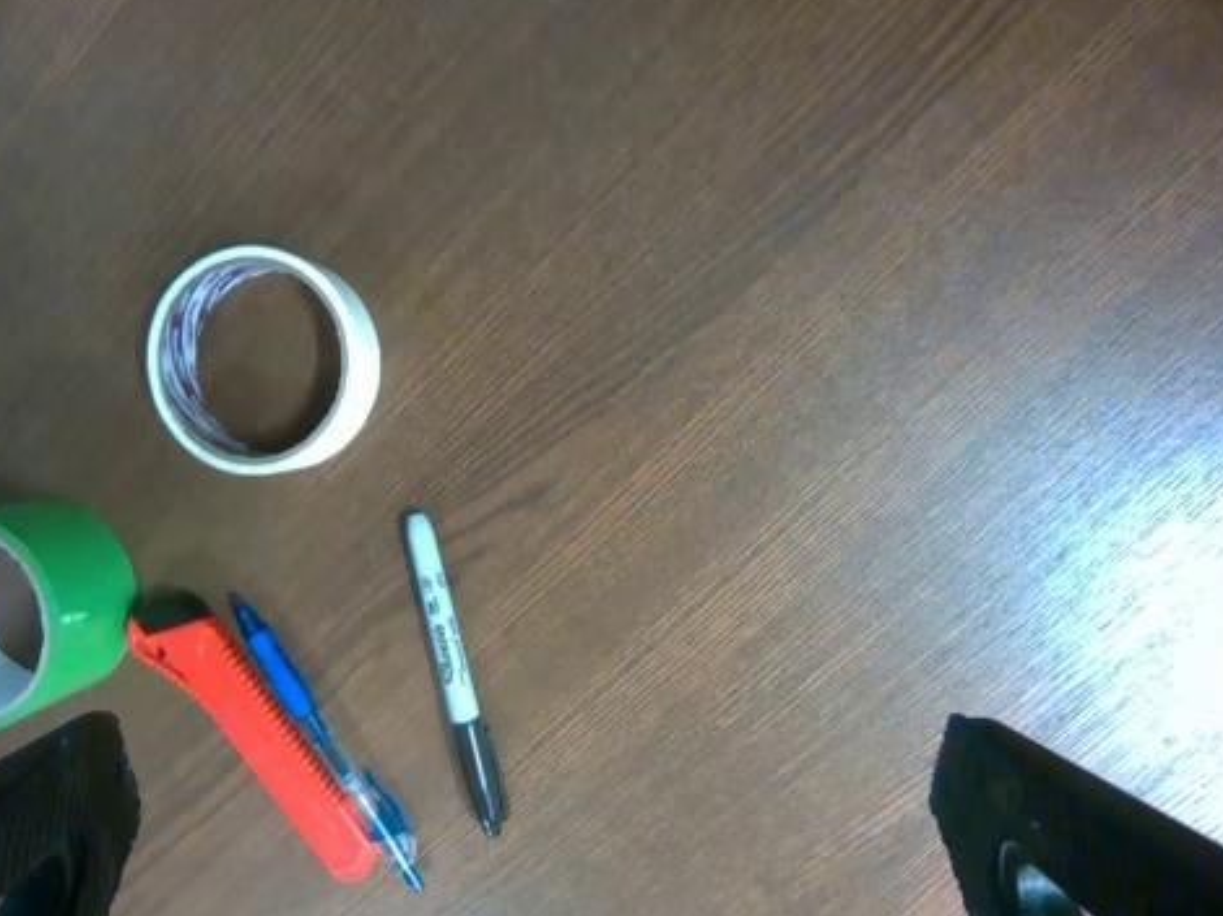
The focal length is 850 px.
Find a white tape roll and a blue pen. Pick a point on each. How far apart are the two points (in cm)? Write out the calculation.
White tape roll: at (199, 290), depth ≈ 34.4 cm
Blue pen: at (389, 826), depth ≈ 35.8 cm
Gap across the image ≈ 23.8 cm
Depth gap = 35.8 - 34.4 = 1.4 cm
Distance = √(gap across the image² + depth gap²) = √(23.8² + 1.4²) = 23.8 cm
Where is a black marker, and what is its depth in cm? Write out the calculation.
Location: (477, 753)
Edges: (416, 512), (496, 833)
Size in the image = √((496 - 416)² + (833 - 512)²) = 331 px
Actual size ≈ 13.7 cm
Depth = focal length · actual size / size in the image = 850 · 13.7 / 331 = 35.2 cm
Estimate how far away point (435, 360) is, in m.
0.348
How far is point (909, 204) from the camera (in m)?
0.317
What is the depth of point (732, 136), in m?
0.326
